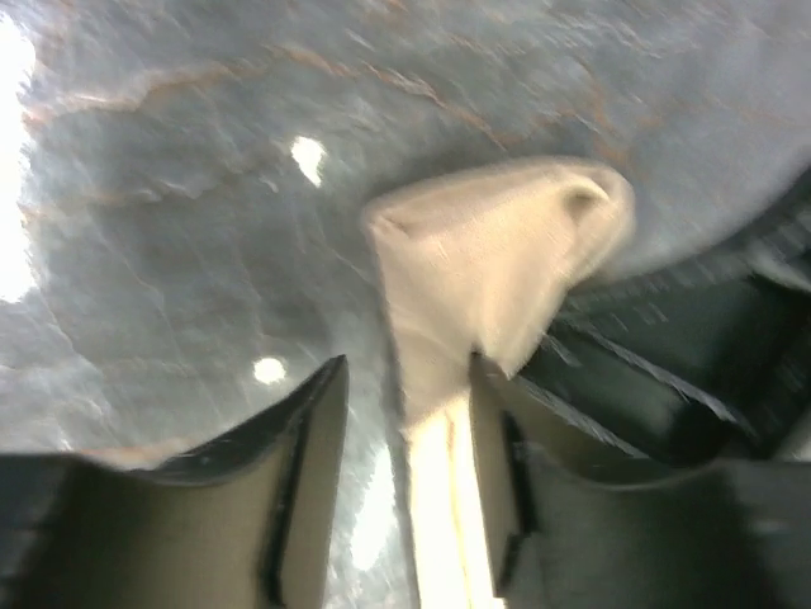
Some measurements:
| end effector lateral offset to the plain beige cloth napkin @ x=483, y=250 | right: 2.2 cm |
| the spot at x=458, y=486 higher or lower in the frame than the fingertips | lower |
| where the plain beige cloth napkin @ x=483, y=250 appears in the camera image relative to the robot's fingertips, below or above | above |
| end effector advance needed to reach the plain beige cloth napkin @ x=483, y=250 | 2.3 cm |
